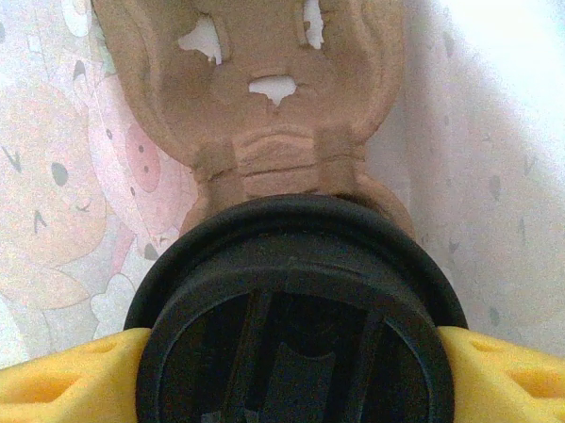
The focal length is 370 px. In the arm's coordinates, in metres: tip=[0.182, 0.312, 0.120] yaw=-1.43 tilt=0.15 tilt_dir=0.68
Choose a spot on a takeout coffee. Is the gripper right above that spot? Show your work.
Takeout coffee: pixel (297, 326)
Spot straight below the gripper: (294, 347)
Gap right in the image ~ 0.002 m
Gap up in the image ~ 0.011 m
Image right, in the arm's axes = (cos(yaw), sin(yaw)) = (cos(-1.43), sin(-1.43)) = (0.140, -0.990)
Image up, in the arm's axes = (-sin(yaw), cos(yaw)) = (0.990, 0.140)
Move = gap right * image right + gap up * image up = 0.002 * (0.140, -0.990) + 0.011 * (0.990, 0.140) = (0.011, 0.000) m
New position = tip + move = (0.182, 0.312) + (0.011, 0.000) = (0.193, 0.312) m
Length of the move = sqrt(0.011**2 + 0.000**2) = 0.011 m
Lined up (within 0.02 m)? 0.011 < 0.02, so yes
